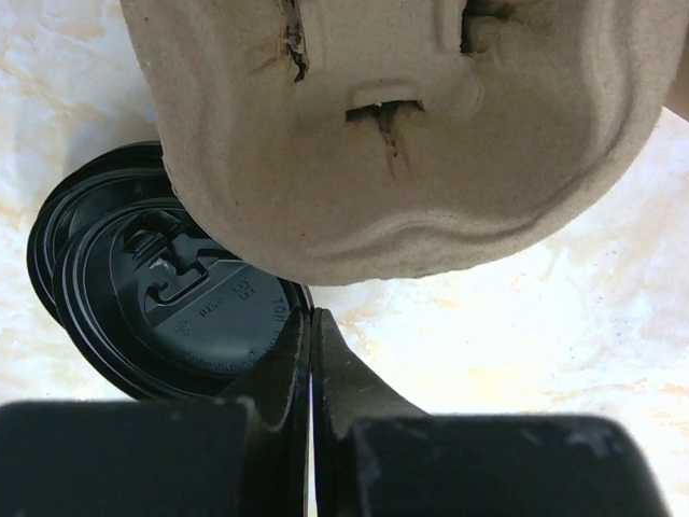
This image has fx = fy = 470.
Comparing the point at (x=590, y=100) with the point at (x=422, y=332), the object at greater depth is the point at (x=422, y=332).
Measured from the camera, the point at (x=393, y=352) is 238 mm away.
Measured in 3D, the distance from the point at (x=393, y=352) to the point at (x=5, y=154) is 191 mm.
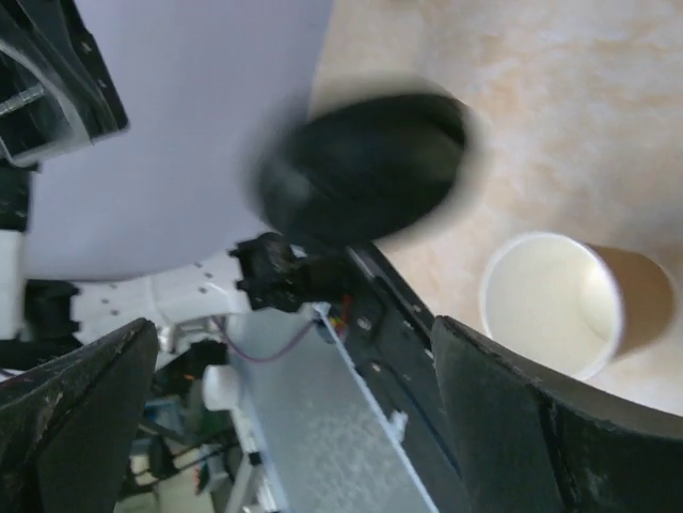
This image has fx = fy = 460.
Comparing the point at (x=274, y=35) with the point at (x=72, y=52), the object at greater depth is the point at (x=274, y=35).
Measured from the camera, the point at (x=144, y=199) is 763 mm away.
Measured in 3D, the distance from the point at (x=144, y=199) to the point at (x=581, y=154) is 657 mm.
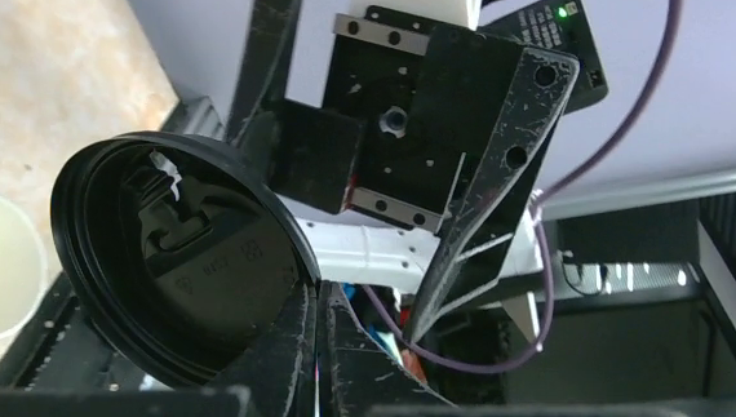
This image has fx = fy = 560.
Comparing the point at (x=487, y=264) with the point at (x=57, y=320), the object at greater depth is the point at (x=57, y=320).
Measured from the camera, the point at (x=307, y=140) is 272 mm away.
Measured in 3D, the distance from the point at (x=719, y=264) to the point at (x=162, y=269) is 5399 mm.
